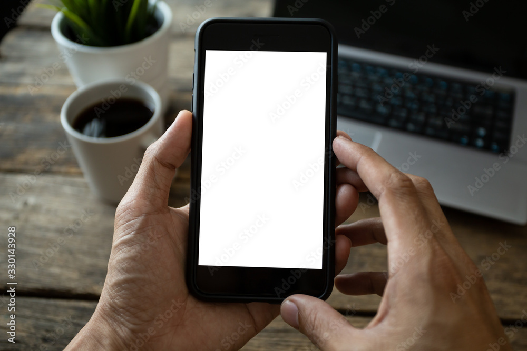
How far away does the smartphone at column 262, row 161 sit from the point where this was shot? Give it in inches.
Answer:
13.6in
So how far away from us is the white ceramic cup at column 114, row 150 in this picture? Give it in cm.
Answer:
37.4cm
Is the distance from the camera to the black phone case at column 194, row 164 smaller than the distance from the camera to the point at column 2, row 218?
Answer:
Yes
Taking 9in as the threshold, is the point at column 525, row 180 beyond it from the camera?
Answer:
Yes
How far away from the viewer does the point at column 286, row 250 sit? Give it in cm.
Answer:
33.8cm
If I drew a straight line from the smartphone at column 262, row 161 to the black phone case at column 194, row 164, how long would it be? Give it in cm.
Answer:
4.2cm
